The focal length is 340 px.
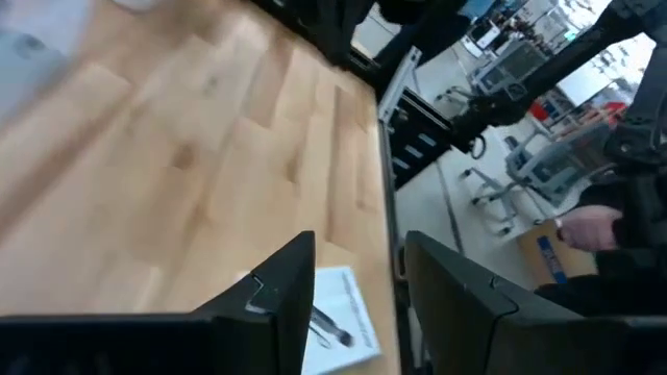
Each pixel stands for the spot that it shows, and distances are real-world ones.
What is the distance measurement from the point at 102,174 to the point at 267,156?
164mm

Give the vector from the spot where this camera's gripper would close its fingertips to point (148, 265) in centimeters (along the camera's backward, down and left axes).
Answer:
(-12.9, 3.4, 14.3)

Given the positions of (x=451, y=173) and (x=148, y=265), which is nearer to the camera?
(x=148, y=265)

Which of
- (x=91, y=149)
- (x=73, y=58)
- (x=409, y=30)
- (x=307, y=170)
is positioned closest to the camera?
(x=91, y=149)

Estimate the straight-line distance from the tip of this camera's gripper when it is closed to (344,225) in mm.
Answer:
285

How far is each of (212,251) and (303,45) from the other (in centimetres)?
47.4

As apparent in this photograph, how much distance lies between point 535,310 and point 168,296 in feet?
0.778

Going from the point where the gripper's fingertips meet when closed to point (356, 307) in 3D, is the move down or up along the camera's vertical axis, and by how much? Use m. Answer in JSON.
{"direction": "down", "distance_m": 0.089}

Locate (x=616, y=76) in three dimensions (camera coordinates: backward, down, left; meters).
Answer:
(-3.712, -1.270, -3.119)

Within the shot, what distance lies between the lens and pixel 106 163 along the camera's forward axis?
264mm

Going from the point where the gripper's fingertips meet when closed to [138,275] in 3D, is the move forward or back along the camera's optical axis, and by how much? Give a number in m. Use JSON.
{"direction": "forward", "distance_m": 0.121}

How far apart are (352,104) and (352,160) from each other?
0.513 ft

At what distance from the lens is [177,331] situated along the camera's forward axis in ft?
0.112

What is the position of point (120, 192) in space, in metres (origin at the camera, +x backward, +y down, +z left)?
(-0.256, 0.001, 0.165)

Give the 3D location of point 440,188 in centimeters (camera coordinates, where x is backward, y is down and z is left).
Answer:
(-289.4, -2.4, -89.5)

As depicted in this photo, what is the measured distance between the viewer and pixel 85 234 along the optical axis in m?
0.225

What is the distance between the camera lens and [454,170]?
10.925 ft

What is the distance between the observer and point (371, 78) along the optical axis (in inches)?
27.35

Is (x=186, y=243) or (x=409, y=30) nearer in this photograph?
(x=186, y=243)

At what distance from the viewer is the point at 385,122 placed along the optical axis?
629mm

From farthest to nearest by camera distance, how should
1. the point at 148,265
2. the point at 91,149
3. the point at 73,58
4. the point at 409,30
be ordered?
the point at 409,30 → the point at 73,58 → the point at 91,149 → the point at 148,265

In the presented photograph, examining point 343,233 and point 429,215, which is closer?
point 343,233

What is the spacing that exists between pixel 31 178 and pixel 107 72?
13.7cm

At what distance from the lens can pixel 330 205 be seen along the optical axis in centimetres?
39.8

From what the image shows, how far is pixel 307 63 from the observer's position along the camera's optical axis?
0.587m

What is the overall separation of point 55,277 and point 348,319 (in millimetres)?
213

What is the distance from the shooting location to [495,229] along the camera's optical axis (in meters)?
3.071
